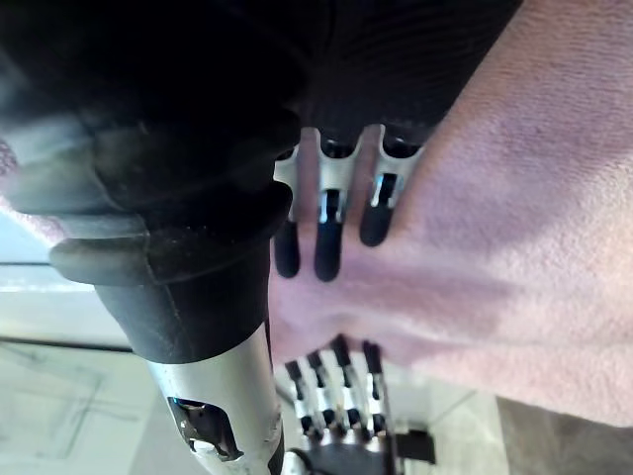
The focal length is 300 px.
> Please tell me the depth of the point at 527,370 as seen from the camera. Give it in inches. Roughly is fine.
Depth: 7 inches.
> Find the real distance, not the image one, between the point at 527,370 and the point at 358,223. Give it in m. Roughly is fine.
Just about 0.15 metres.
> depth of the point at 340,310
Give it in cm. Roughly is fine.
Depth: 18 centimetres.
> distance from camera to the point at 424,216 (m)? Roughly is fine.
The depth is 0.12 metres.
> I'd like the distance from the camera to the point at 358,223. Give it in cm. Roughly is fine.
Somewhere near 13 centimetres.
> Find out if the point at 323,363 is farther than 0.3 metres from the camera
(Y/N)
N
